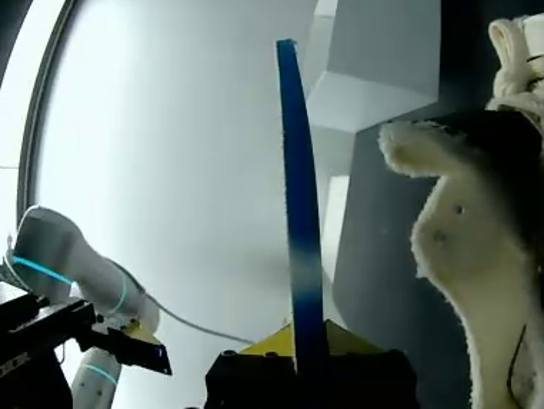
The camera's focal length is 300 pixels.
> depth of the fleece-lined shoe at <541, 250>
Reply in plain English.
The fleece-lined shoe at <541, 250> sits 6.4cm from the camera.
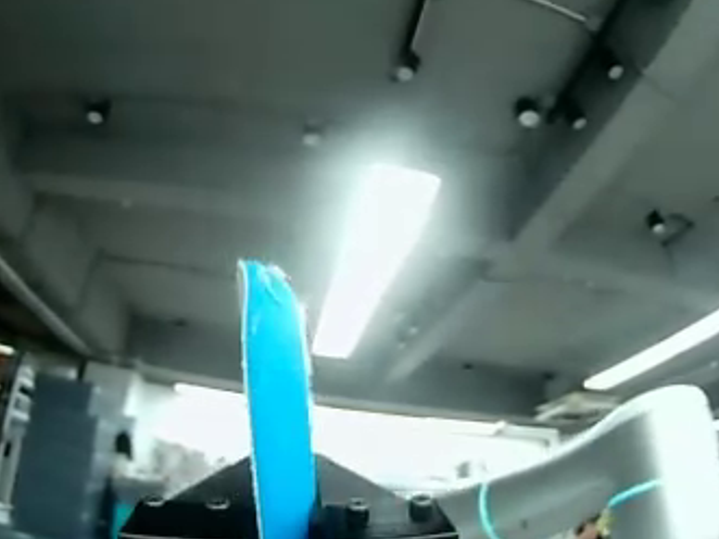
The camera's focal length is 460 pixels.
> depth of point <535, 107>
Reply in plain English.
Point <535, 107> sits 229.0cm from the camera.
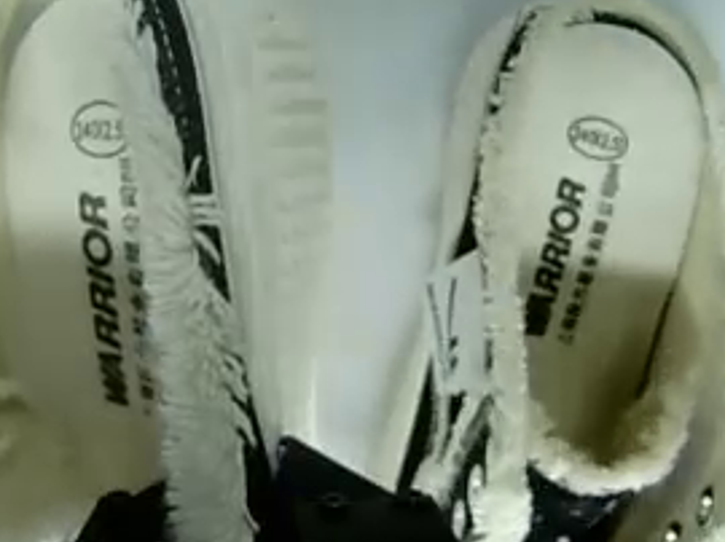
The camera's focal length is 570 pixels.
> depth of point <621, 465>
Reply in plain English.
Point <621, 465> sits 12.2cm from the camera.
